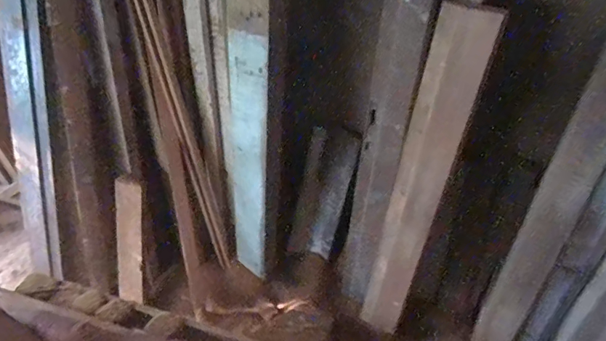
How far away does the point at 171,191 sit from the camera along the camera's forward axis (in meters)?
1.21

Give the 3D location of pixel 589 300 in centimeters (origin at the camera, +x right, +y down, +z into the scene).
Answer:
(79.6, 36.2, 119.0)

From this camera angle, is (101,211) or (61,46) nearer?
(61,46)

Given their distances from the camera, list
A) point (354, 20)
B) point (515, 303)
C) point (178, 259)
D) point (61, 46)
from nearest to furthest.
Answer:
point (354, 20), point (61, 46), point (515, 303), point (178, 259)

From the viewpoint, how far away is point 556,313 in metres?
1.24

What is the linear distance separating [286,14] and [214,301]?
0.88 m

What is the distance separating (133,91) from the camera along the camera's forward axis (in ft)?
3.46

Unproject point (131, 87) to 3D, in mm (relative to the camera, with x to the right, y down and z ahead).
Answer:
(-421, -204, 1050)

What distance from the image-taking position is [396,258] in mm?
1181

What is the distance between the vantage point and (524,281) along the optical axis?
1.14 metres

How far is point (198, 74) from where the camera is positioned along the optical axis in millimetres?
1042

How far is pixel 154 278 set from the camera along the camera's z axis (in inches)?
50.78

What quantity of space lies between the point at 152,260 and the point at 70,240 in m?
0.23

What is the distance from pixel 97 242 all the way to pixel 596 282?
1383 millimetres

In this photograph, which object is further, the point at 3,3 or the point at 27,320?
the point at 3,3

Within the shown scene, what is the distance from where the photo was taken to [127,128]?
1.10 meters

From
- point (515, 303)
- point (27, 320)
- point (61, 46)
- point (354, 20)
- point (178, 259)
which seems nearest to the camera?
point (27, 320)

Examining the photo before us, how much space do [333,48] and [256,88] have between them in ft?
0.69

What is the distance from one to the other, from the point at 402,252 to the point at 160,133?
719 millimetres

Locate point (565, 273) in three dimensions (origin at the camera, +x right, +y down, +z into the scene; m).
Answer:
(0.706, 0.276, 1.152)

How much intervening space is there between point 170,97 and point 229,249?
0.52 metres

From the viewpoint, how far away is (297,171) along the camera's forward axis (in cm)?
134.3

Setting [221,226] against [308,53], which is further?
[221,226]
